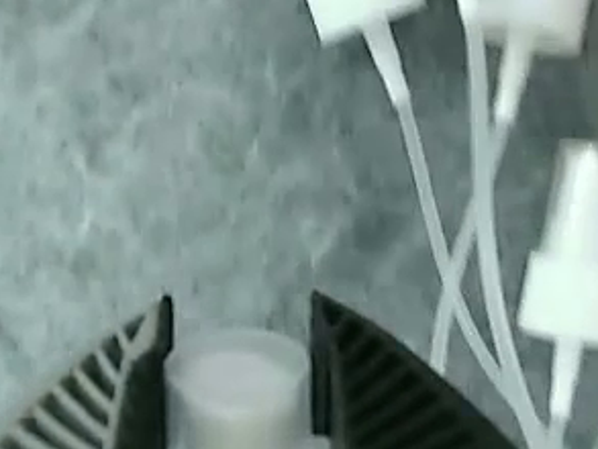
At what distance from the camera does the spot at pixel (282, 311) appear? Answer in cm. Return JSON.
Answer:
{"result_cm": 19.8}
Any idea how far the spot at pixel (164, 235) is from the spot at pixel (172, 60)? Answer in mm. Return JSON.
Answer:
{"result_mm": 37}
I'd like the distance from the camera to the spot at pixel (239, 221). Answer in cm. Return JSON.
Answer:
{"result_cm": 19.7}
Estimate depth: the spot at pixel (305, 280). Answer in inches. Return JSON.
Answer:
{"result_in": 7.8}
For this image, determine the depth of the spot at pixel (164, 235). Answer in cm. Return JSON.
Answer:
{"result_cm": 19.7}
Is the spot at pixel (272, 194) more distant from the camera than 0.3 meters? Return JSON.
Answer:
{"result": false}
